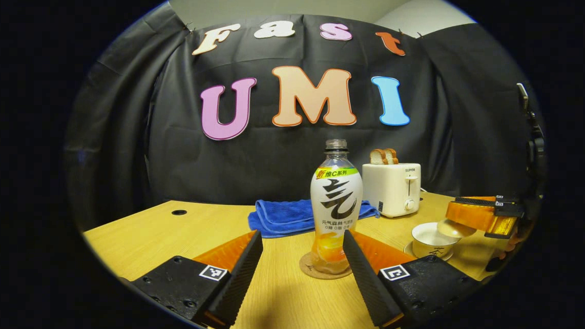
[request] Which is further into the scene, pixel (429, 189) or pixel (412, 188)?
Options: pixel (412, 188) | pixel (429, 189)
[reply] pixel (429, 189)
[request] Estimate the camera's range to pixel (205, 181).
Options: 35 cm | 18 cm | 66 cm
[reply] 66 cm
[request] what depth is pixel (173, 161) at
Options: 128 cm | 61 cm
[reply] 61 cm
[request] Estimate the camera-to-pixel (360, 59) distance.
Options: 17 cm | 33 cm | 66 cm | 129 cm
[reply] 66 cm
